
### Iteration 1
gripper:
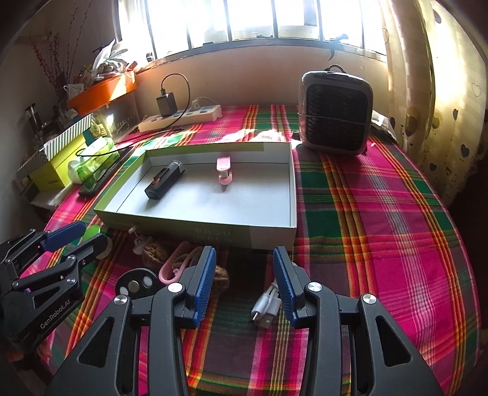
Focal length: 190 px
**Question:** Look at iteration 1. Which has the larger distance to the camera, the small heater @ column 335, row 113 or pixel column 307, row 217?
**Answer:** The small heater @ column 335, row 113 is farther.

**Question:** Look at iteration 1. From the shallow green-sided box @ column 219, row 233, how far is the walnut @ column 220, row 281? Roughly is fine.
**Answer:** Roughly 0.04 meters in a straight line.


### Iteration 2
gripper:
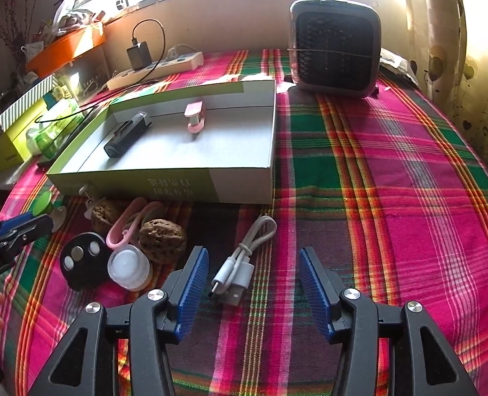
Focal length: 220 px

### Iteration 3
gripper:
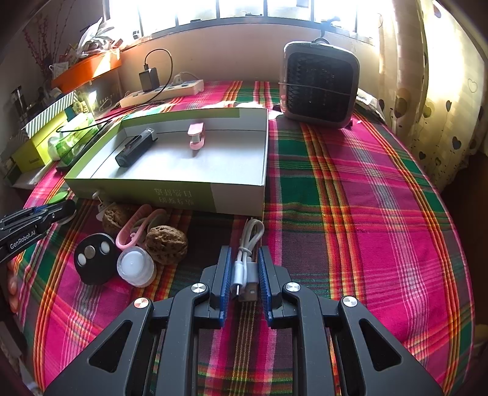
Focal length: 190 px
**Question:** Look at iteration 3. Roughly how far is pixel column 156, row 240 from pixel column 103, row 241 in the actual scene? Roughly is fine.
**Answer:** Just about 0.06 meters.

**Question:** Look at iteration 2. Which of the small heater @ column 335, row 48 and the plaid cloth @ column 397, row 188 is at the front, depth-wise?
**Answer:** Should be the plaid cloth.


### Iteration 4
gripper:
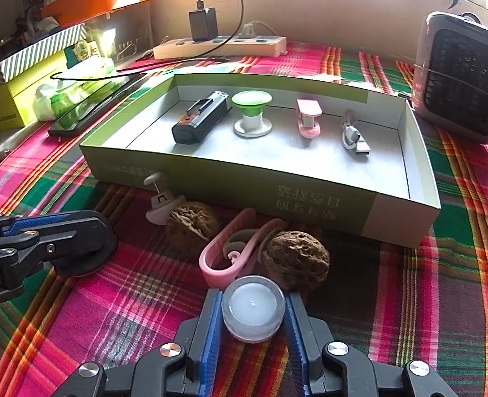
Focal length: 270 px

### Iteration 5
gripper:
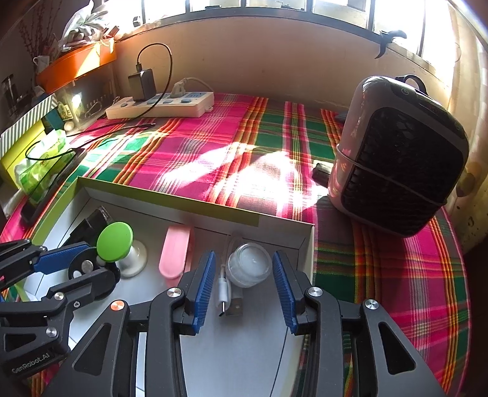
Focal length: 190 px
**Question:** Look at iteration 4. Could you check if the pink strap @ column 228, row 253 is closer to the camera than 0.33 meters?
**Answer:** yep

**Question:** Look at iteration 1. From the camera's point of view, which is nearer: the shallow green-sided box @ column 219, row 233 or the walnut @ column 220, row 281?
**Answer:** That's the walnut.

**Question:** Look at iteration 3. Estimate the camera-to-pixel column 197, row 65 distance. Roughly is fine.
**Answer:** Somewhere near 0.46 meters.

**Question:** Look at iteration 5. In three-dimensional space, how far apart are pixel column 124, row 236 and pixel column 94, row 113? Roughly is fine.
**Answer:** Roughly 0.50 meters.

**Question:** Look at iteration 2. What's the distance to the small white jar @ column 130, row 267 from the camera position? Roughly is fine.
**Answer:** Roughly 0.12 meters from the viewpoint.

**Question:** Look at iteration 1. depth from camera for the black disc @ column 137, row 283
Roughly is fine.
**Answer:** 0.13 meters or so.

